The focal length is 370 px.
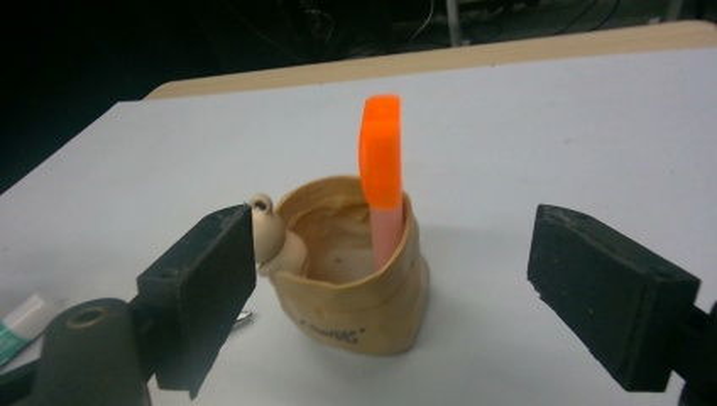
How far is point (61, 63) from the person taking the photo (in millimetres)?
1117

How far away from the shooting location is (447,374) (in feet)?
0.602

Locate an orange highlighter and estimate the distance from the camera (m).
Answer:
[383,173], 0.138 m

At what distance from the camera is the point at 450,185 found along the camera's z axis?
271mm

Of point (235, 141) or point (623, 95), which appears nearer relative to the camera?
point (623, 95)

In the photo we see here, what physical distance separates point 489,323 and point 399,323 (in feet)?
0.175

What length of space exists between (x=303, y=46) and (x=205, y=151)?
1.284m

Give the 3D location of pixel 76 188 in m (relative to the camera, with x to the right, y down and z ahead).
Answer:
(-0.336, -0.018, 0.436)

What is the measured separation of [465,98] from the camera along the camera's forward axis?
1.106ft

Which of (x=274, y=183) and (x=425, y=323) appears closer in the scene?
(x=425, y=323)

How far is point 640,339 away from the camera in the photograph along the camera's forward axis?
2.57 inches

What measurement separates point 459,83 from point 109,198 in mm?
390

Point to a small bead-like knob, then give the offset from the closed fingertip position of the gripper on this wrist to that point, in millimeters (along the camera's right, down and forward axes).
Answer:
[266,229], offset (-46, 2, 39)

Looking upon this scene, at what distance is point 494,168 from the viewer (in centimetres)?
27.1

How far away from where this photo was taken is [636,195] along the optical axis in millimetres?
222

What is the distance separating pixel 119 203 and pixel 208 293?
38.6 cm

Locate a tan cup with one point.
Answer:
(355, 279)

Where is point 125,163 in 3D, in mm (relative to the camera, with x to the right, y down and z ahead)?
(-284, -49, 448)

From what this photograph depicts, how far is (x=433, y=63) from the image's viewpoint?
439 mm

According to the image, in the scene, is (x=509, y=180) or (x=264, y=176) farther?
(x=264, y=176)
